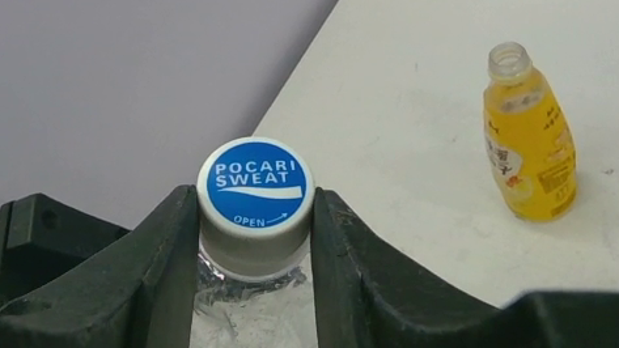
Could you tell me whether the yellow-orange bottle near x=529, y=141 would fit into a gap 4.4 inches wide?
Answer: yes
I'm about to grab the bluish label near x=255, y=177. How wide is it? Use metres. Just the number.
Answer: 0.024
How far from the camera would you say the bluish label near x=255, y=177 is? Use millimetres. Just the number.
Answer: 139
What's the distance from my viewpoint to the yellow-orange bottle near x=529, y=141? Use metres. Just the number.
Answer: 0.466
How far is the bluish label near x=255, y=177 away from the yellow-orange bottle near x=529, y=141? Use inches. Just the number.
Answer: 15.5
